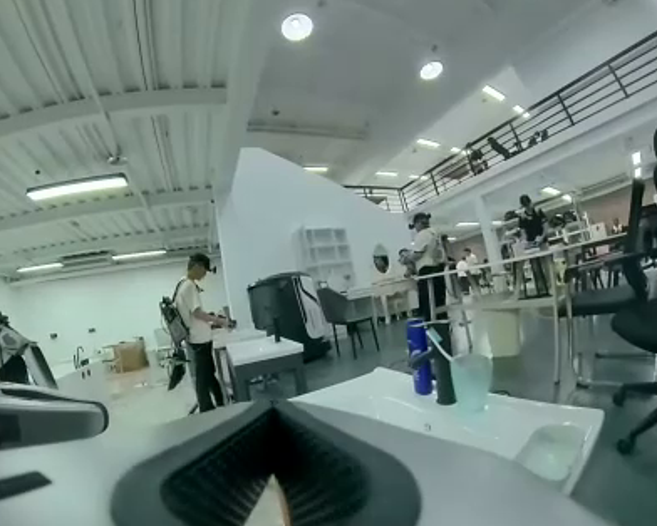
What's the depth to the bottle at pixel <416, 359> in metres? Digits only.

0.47

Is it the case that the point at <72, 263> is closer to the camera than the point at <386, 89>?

Yes

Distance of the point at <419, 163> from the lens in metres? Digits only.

7.39

